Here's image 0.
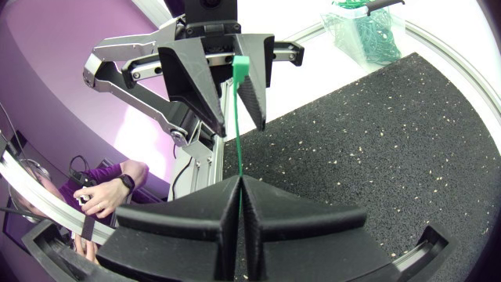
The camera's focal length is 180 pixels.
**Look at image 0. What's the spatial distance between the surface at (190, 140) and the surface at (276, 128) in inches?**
About 7.9 inches

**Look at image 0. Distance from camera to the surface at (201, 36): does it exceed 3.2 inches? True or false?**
True

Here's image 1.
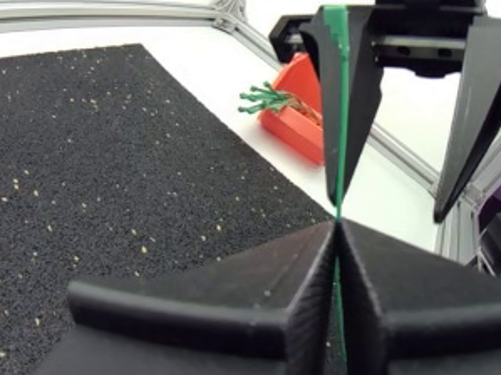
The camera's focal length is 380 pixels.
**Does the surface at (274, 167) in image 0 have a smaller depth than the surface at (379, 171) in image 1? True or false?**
True

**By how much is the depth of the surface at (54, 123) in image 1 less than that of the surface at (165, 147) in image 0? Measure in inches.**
48.1 inches

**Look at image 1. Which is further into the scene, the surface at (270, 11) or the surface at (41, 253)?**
The surface at (270, 11)

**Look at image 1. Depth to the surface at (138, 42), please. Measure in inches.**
About 24.4 inches

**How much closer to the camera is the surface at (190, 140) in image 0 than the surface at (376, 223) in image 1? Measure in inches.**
6.6 inches

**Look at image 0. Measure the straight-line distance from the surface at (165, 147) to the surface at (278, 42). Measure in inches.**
About 65.1 inches

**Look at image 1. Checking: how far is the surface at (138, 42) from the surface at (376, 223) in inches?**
About 19.9 inches

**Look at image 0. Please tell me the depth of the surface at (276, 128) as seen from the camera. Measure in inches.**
About 15.7 inches

